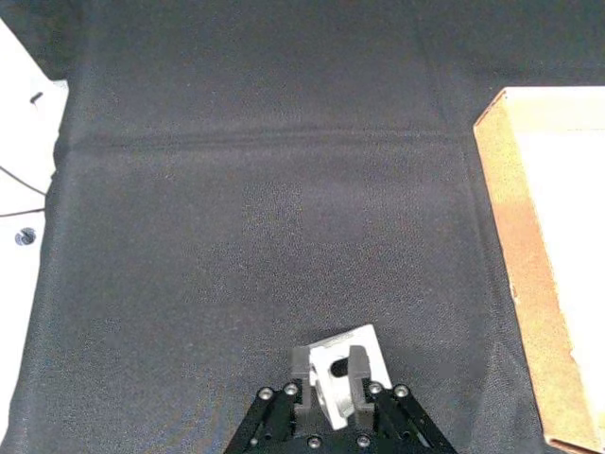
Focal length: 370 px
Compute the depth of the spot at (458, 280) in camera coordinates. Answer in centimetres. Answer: Approx. 22.3 centimetres.
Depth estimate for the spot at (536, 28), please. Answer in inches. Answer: Approx. 11.6 inches.
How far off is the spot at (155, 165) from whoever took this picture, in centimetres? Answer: Approx. 23.5 centimetres.
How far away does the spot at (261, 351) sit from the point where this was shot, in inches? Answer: Approx. 8.0 inches.
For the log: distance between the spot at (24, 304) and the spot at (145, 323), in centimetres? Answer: Approx. 11.2 centimetres.
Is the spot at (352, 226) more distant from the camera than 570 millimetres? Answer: Nope.
